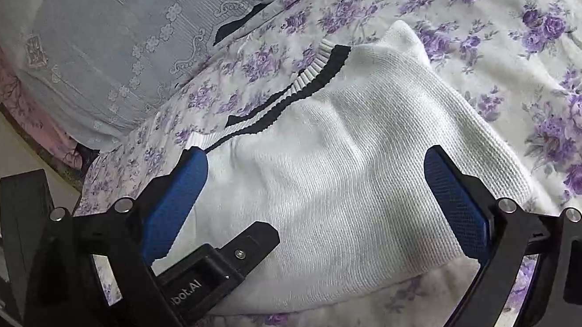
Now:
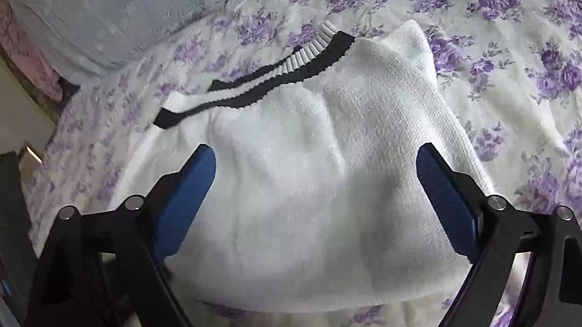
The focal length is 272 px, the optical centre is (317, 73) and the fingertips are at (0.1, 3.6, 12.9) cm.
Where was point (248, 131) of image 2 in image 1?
[268, 149]
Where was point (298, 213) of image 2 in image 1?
[324, 207]
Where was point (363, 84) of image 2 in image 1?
[364, 82]
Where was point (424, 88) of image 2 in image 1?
[417, 69]
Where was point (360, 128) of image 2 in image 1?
[368, 118]
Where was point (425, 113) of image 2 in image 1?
[422, 89]
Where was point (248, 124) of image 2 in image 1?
[267, 143]
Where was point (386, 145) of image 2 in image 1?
[393, 125]
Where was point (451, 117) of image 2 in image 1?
[448, 89]
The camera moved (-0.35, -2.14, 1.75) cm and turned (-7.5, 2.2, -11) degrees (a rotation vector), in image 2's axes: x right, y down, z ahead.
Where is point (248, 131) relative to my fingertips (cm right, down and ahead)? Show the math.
In image 1: (268, 149)
Lens distortion: small
Without the rotation = (268, 149) rotated by (7.5, -2.2, 11) degrees = (248, 101)
Shift in y = 101 - 131 = -30 px
Pixels from centre = 101 - 73 = 28 px
Depth = (focal length * move down - pixels from centre * move ahead) / shift = (272 * (-2.14) - 28 * 1.75) / (-30) = (-582.08 - 49) / (-30) = -631.08 / (-30) = 21.0 cm
Right of the camera ≈ -5.5 cm
Down from the camera ≈ 4.7 cm
From the fingertips = (right, down, depth) - fingertips = (-5.5, 4.7, 21.0) - (0.1, 3.6, 12.9) = (-5.6, 1.1, 8.1) cm
Would the fingertips close on that exact spot? no
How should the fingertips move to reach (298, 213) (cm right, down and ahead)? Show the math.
In image 1: (324, 207)
Lens distortion: large, but it mostly cancels out here
Without the rotation = (324, 207) rotated by (7.5, -2.2, 11) degrees = (292, 164)
Shift in y = 164 - 213 = -49 px
Pixels from centre = 164 - 73 = 91 px
Depth = (focal length * move down - pixels from centre * move ahead) / shift = (272 * (-2.14) - 91 * 1.75) / (-49) = (-582.08 - 159.25) / (-49) = -741.33 / (-49) = 15.1 cm
Right of the camera ≈ -1.2 cm
Down from the camera ≈ 8.6 cm
From the fingertips = (right, down, depth) - fingertips = (-1.2, 8.6, 15.1) - (0.1, 3.6, 12.9) = (-1.3, 5.0, 2.2) cm
Would the fingertips close on that exact spot? no
